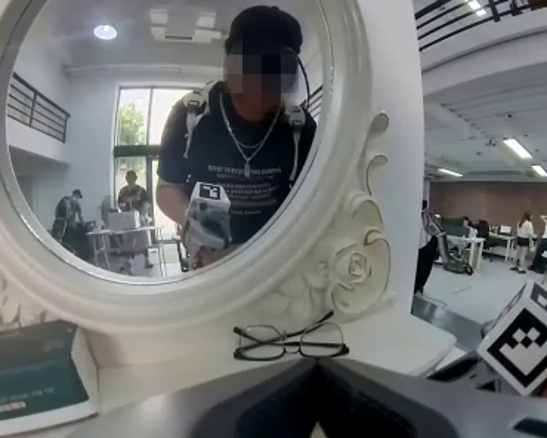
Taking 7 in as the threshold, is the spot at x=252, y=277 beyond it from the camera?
Yes
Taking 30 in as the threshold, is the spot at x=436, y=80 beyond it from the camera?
Yes
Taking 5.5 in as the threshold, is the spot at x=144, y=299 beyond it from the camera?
Yes
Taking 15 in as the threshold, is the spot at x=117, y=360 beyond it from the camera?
No
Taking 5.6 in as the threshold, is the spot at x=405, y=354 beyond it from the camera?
Yes
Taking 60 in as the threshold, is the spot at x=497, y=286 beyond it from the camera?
Yes
